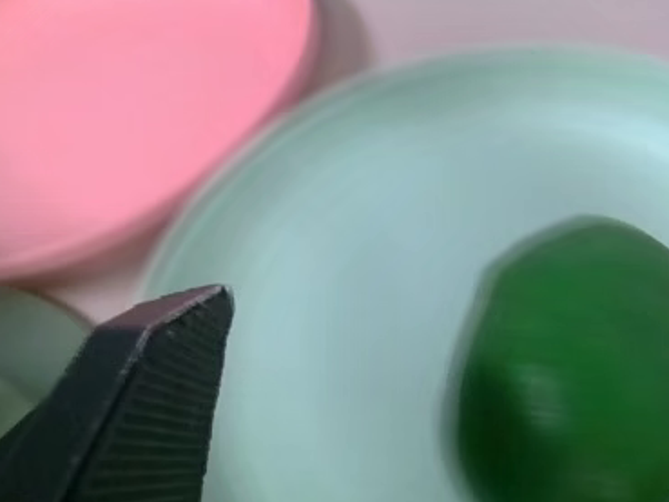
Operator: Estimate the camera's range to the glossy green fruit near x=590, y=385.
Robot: 0.128 m
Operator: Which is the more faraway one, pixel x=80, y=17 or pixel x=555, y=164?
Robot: pixel x=80, y=17
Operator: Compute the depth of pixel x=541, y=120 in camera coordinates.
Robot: 0.228 m
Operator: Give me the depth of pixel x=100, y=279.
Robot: 0.233 m
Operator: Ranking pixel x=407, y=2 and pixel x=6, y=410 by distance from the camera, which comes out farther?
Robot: pixel x=407, y=2
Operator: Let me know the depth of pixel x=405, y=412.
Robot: 0.183 m
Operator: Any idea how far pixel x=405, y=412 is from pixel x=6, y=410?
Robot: 0.112 m
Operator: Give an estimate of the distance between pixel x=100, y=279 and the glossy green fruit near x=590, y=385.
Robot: 0.160 m
